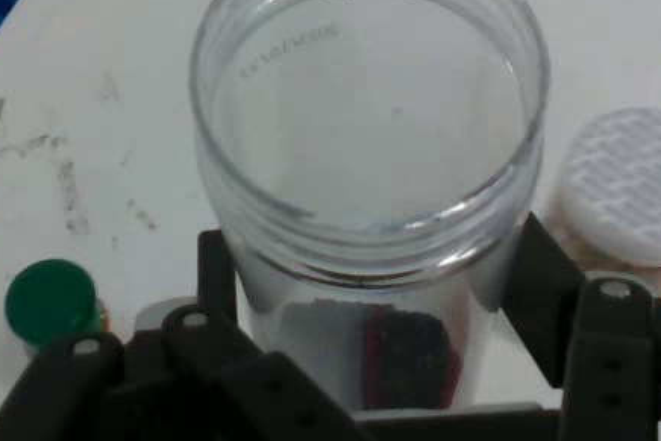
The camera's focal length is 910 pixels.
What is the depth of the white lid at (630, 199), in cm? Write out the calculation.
Actual span ≈ 6.4 cm
Edge pixels: (630, 109), (630, 264)
Span in pixels = 264 - 109 = 155 px
Depth = focal length * actual span / span in pixels = 910 * 6.4 / 155 = 37.6 cm
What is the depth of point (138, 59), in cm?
56.0
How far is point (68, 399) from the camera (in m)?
0.126
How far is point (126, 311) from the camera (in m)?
0.468
